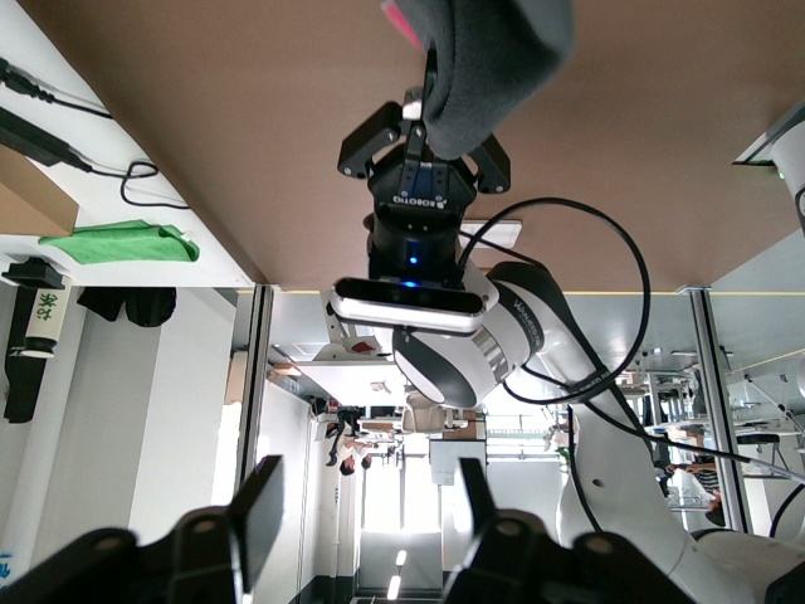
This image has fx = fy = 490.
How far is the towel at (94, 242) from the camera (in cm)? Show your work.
Physical size ≈ 33.9 cm
Endpoints: (40, 244), (188, 240)
Size in pixels = √((188 - 40)² + (244 - 240)²) = 148 px
Distance from the camera = focal length × physical size / size in pixels = 490 × 33.9 / 148 = 112.2 cm
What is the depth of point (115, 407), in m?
2.405
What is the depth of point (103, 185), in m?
0.863
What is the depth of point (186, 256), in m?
1.112
